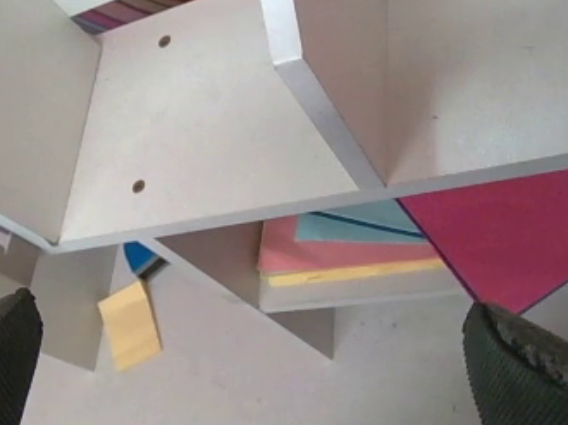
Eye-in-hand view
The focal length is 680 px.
1. distance camera point (47, 36)
38.2 centimeters
2. At which pixel can you see a pink folder, and how far away, in centimeters?
(553, 227), 36.3 centimeters
